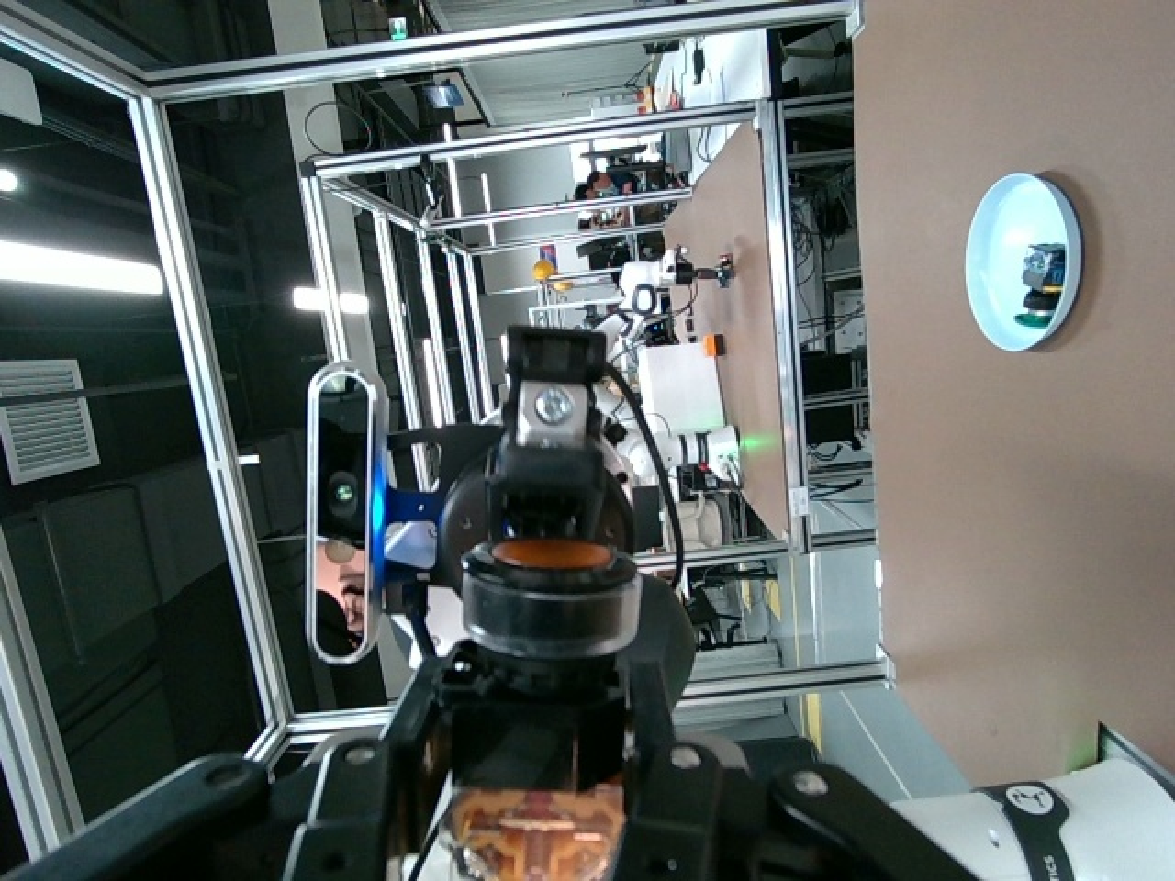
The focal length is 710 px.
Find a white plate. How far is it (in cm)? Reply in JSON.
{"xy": [1021, 211], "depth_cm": 73.4}
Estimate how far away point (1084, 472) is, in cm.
70.5
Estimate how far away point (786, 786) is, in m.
0.108
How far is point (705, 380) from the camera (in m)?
2.766
